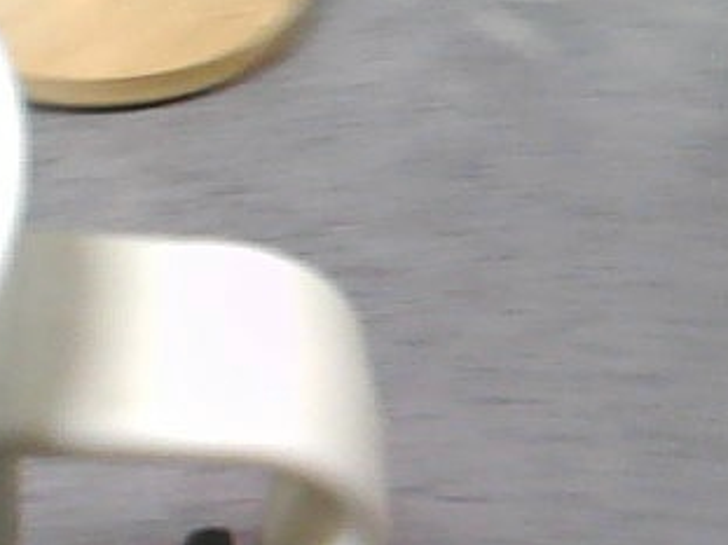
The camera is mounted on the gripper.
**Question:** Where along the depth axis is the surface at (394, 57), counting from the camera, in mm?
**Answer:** In this image, the depth of the surface at (394, 57) is roughly 341 mm.

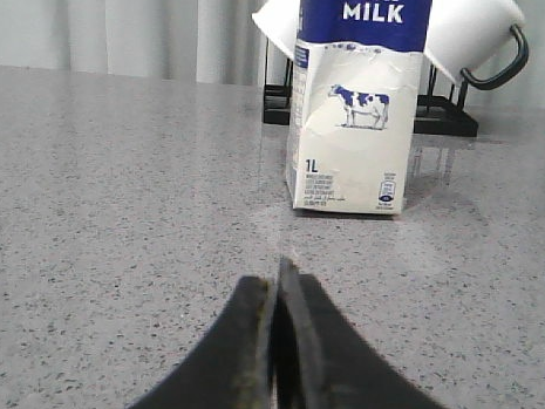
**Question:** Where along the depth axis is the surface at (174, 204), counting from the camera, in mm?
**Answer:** In this image, the depth of the surface at (174, 204) is roughly 390 mm.

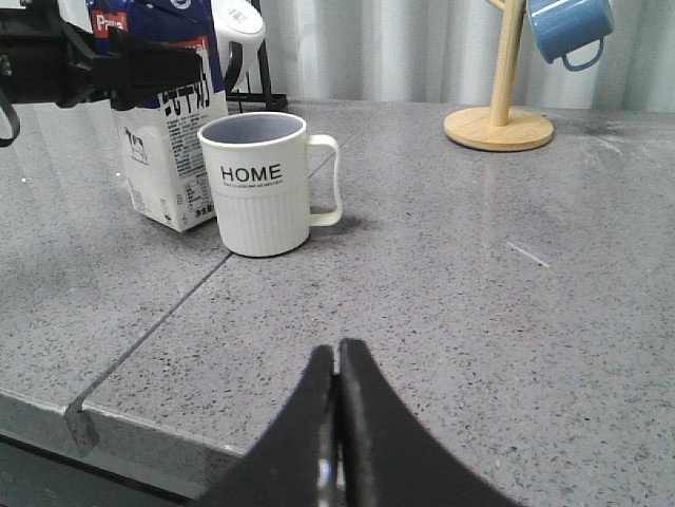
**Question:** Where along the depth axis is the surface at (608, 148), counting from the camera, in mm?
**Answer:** In this image, the depth of the surface at (608, 148) is roughly 583 mm.

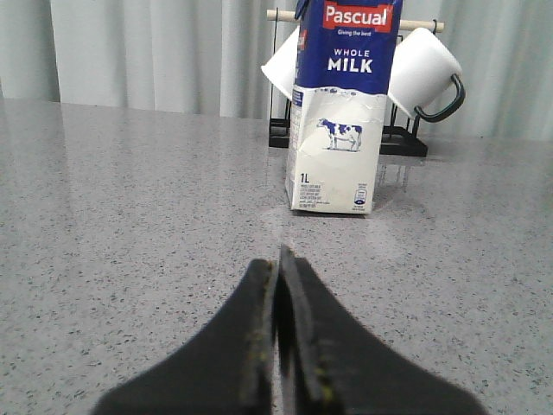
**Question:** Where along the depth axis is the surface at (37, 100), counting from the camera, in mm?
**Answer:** In this image, the depth of the surface at (37, 100) is roughly 777 mm.

